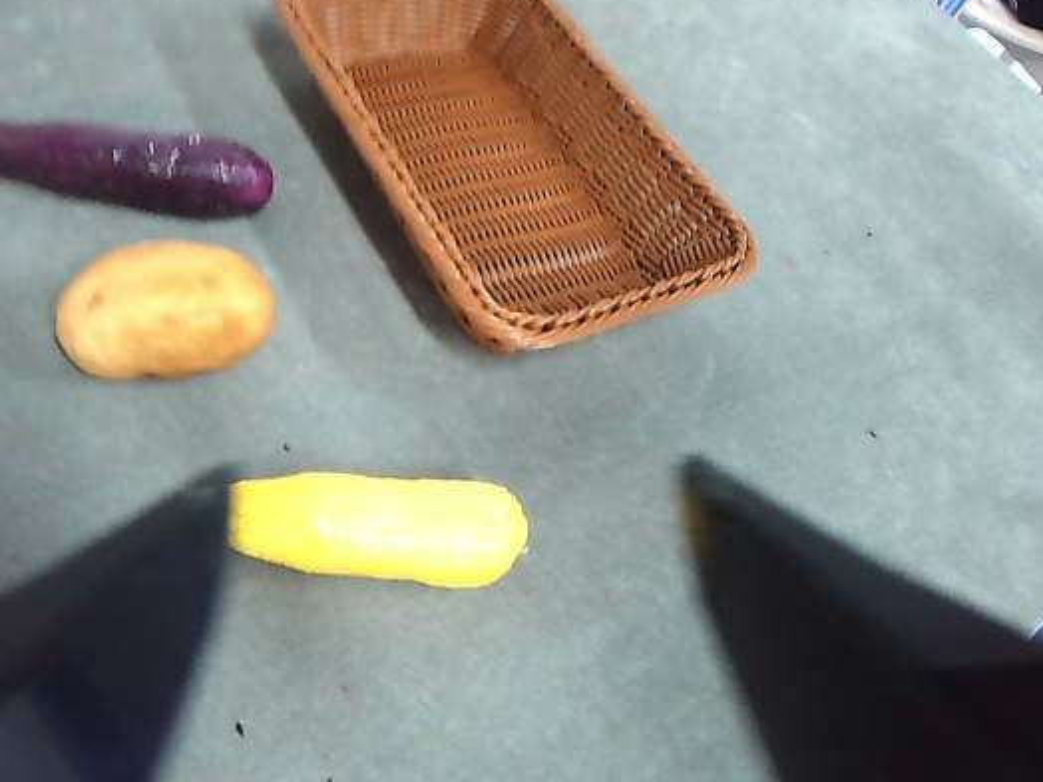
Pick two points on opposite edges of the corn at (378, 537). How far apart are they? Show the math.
Actual span: about 4.1 cm
Edges: (376, 577), (382, 476)
Span in pixels = sqrt((382 - 376)^2 + (577 - 476)^2) = 101 px
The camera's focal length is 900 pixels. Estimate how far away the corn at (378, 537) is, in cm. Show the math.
Depth = focal length * actual span / span in pixels = 900 * 4.1 / 101 = 36.5 cm
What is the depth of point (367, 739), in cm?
35.5
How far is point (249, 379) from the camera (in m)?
0.440
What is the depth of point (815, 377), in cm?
55.5
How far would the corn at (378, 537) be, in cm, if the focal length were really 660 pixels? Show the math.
Depth = focal length * actual span / span in pixels = 660 * 4.1 / 101 = 26.8 cm
